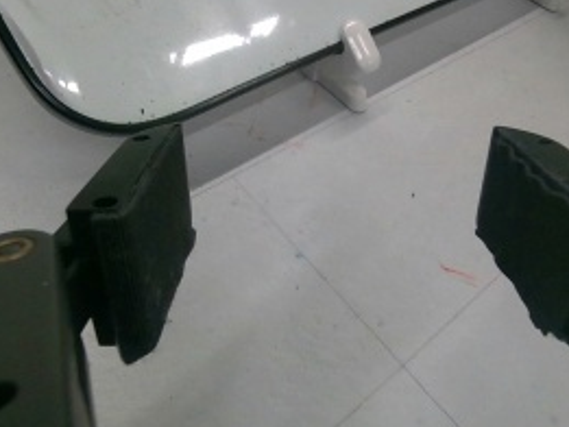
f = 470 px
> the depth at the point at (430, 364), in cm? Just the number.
14.6
